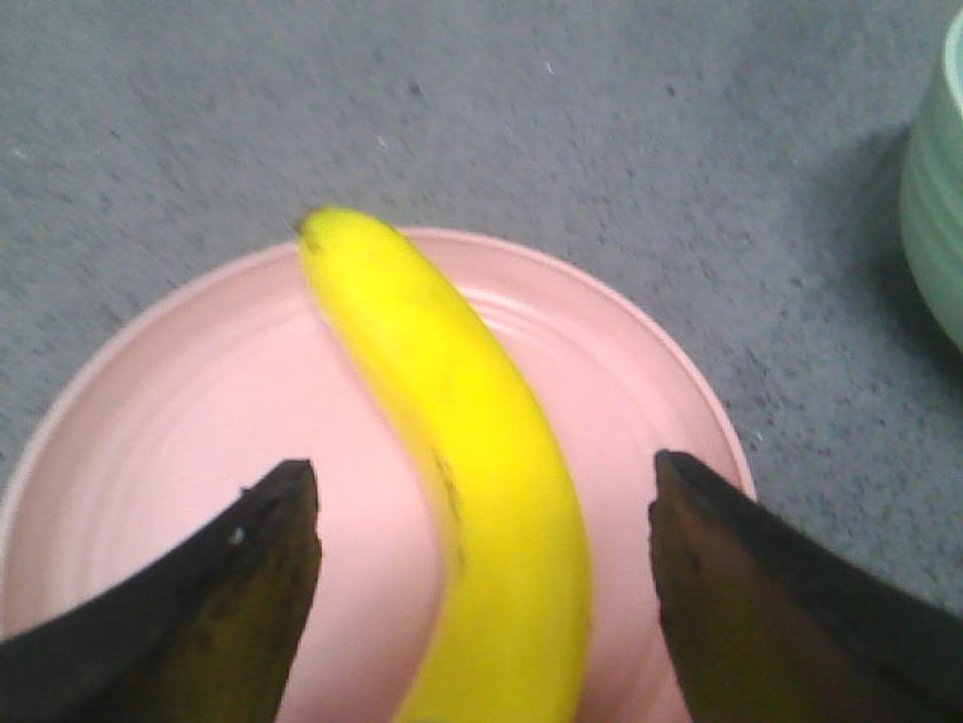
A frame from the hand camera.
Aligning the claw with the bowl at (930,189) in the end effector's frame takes 14cm to the right and 3cm up.
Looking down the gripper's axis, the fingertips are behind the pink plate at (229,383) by 12cm.
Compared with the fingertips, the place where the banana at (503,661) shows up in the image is lower.
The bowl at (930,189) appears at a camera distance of 23cm.
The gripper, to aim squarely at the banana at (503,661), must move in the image down.
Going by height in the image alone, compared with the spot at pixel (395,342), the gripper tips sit lower.
